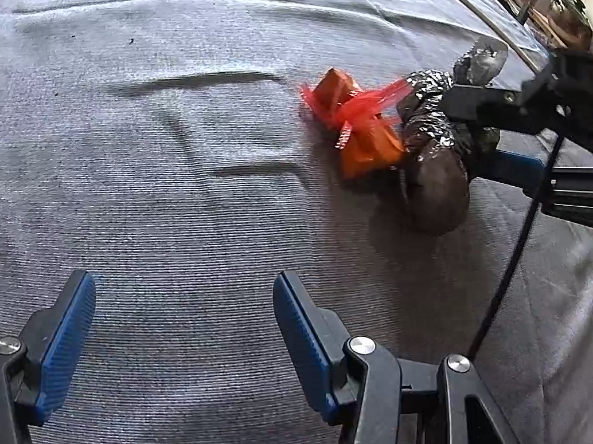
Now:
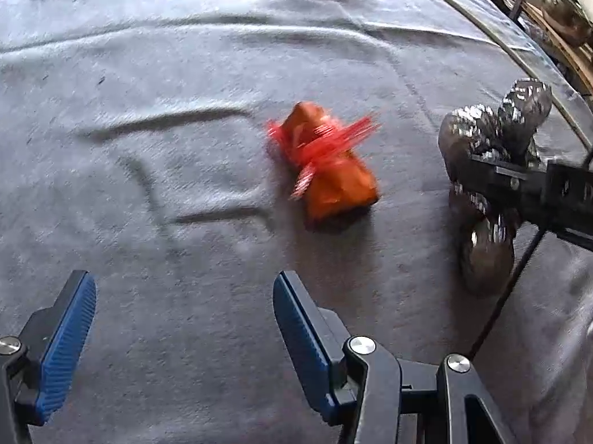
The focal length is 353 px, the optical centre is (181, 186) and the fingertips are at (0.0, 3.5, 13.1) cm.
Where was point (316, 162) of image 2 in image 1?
[351, 122]
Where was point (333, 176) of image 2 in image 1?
[367, 136]
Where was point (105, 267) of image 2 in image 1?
[140, 217]
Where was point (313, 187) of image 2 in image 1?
[350, 144]
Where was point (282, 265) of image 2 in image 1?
[319, 221]
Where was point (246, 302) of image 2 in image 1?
[285, 256]
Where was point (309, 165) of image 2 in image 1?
[346, 123]
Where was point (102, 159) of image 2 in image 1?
[135, 113]
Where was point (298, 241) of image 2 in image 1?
[333, 198]
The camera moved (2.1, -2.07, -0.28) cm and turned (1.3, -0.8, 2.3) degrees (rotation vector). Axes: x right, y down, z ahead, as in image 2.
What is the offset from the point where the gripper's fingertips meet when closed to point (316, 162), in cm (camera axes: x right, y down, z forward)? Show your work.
In image 1: (351, 122)
Lens distortion: too large to triangulate
Depth ≈ 17.3 cm
Right of the camera ≈ 7.0 cm
Down from the camera ≈ -1.2 cm
From the fingertips = (right, down, depth) - fingertips = (7.0, -1.2, 17.3) - (0.0, 3.5, 13.1) = (7.0, -4.7, 4.2) cm
Between the fingers? no
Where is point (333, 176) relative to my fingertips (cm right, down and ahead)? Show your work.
In image 1: (367, 136)
Lens distortion: too large to triangulate
Depth ≈ 16.6 cm
Right of the camera ≈ 7.7 cm
Down from the camera ≈ -0.5 cm
From the fingertips = (right, down, depth) - fingertips = (7.7, -0.5, 16.6) - (0.0, 3.5, 13.1) = (7.7, -4.0, 3.5) cm
Between the fingers? no
